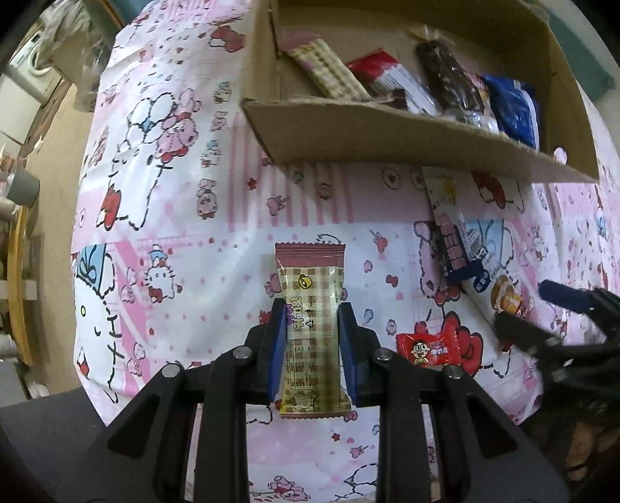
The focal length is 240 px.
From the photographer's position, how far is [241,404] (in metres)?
0.059

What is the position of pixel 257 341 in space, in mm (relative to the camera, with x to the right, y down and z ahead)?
(-22, 37, 88)

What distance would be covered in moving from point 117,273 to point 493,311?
11.23 inches

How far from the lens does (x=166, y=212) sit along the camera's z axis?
0.466ft

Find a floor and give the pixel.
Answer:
(50,185)

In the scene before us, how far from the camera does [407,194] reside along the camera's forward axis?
161 millimetres

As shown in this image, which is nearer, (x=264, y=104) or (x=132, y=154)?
(x=264, y=104)

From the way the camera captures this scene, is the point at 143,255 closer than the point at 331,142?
No

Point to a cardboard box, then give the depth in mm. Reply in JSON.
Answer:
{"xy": [387, 131], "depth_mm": 90}

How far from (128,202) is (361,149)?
171 mm

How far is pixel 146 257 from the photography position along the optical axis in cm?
13.7

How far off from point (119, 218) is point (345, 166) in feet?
0.575

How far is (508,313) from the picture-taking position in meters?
0.133

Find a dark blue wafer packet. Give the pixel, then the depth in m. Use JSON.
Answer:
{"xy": [451, 240], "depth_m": 0.143}

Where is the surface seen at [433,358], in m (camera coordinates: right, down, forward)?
(0.078, 0.070, 0.127)

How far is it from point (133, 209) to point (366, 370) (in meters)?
0.180

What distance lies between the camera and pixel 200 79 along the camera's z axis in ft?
0.546

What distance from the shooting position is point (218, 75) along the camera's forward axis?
16.8 centimetres

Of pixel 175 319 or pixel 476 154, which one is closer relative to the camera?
pixel 476 154

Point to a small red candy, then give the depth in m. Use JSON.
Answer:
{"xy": [428, 349], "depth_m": 0.130}

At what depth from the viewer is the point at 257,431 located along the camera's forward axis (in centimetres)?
12.3
